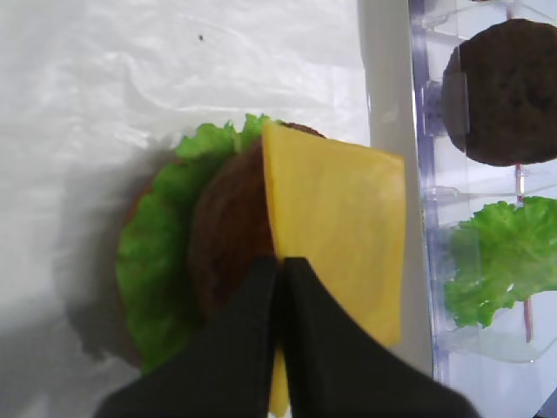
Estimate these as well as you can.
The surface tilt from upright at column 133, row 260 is 71°.
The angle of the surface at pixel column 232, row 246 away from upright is 87°.
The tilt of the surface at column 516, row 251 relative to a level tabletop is 72°.
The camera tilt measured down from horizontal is 49°.
